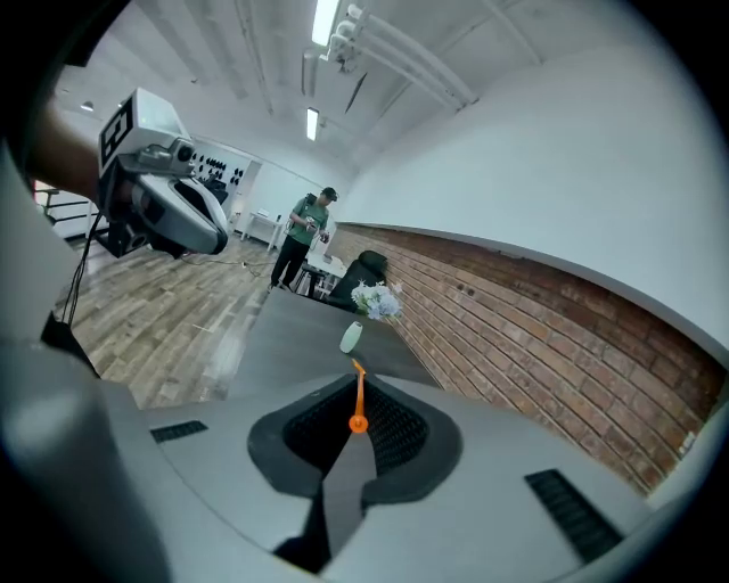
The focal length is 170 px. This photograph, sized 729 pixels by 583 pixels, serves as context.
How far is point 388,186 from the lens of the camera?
6.048 feet

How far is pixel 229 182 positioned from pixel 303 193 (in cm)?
328.7

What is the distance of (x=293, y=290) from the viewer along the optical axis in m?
2.560

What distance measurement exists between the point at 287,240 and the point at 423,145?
1.980 metres

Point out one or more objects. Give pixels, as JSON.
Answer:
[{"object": "stick", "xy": [357, 404]}]

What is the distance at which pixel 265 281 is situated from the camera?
2.456 meters

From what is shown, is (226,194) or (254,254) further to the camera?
(254,254)

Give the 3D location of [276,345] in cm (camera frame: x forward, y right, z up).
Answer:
(49.0, -27.5, -17.3)

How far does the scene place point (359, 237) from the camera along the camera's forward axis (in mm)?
2523

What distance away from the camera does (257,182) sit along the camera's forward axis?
3576mm

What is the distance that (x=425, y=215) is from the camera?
1.052 metres

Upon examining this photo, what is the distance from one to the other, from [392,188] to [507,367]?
1.878 meters

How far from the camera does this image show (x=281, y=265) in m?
2.237

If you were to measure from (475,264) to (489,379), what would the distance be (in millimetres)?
538

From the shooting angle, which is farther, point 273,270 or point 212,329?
point 273,270

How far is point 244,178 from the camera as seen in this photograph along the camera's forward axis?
4.429 meters

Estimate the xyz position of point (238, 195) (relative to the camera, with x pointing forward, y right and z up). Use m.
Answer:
(4.513, -4.152, 3.131)

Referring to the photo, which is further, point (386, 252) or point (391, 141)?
point (391, 141)
